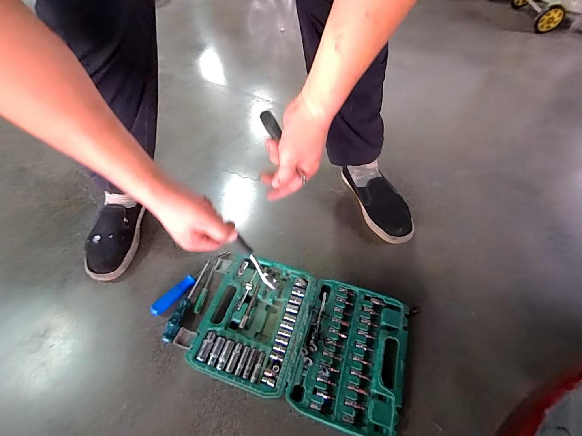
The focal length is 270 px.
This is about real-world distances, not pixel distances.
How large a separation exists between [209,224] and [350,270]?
38.9 centimetres

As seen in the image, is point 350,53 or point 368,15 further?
point 350,53

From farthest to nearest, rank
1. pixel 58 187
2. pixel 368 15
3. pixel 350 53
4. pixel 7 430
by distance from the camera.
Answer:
pixel 58 187
pixel 7 430
pixel 350 53
pixel 368 15

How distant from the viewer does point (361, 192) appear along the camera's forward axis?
703 mm

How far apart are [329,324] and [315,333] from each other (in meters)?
0.032

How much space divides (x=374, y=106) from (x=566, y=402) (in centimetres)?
56.5

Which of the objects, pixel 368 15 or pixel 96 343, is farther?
pixel 96 343

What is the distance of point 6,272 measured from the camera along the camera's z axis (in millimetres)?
619

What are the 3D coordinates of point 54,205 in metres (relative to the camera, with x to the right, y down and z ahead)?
(-0.648, -0.032, 0.741)

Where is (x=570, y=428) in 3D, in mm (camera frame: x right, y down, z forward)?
(246, 186, 238)

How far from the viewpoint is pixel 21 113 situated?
267 mm

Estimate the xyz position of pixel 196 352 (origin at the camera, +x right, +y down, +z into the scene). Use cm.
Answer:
(-17.7, 25.5, 50.2)

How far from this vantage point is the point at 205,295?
23.42 inches

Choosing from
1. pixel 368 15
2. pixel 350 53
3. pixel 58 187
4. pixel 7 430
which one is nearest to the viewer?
pixel 368 15

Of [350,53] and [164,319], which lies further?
[164,319]

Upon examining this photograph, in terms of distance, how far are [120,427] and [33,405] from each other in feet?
0.581

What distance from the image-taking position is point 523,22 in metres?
1.626

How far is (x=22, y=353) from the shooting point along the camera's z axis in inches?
20.25

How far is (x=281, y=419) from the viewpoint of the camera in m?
0.469

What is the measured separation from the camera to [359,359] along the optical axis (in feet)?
1.655

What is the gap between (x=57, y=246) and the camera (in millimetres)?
665

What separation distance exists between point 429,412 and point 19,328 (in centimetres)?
83.0

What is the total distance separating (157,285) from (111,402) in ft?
0.734
